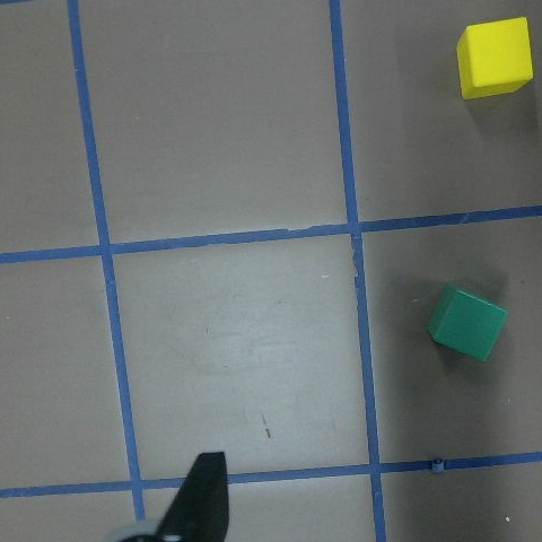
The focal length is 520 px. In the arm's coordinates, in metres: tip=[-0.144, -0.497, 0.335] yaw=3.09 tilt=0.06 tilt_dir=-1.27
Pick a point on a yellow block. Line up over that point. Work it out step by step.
Yellow block: at (492, 50)
Going straight down, the gripper lands at: (364, 311)
Error right in the picture ~ 0.107 m
Error up in the picture ~ 0.220 m
Picture right, in the arm's axes = (cos(yaw), sin(yaw)) = (cos(3.09), sin(3.09)) = (-0.999, 0.052)
Picture up, in the arm's axes = (-sin(yaw), cos(yaw)) = (-0.052, -0.999)
Move = error right * picture right + error up * picture up = 0.107 * (-0.999, 0.052) + 0.220 * (-0.052, -0.999) = (-0.118, -0.214) m
Target = tip + move = (-0.144, -0.497) + (-0.118, -0.214) = (-0.262, -0.711) m
Distance to move = sqrt((-0.118)**2 + (-0.214)**2) = 0.244 m
Lined up to begin with (within 0.02 m)? 0.244 >= 0.02, so no
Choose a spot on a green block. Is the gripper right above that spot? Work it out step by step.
Green block: at (468, 322)
Going straight down, the gripper lands at: (364, 311)
Error right in the picture ~ 0.087 m
Error up in the picture ~ -0.004 m
Picture right, in the arm's axes = (cos(yaw), sin(yaw)) = (cos(3.09), sin(3.09)) = (-0.999, 0.052)
Picture up, in the arm's axes = (-sin(yaw), cos(yaw)) = (-0.052, -0.999)
Move = error right * picture right + error up * picture up = 0.087 * (-0.999, 0.052) + (-0.004) * (-0.052, -0.999) = (-0.087, 0.009) m
Target = tip + move = (-0.144, -0.497) + (-0.087, 0.009) = (-0.231, -0.488) m
Distance to move = sqrt((-0.087)**2 + 0.009**2) = 0.087 m
Lined up (within 0.02 m)? 0.087 >= 0.02, so no
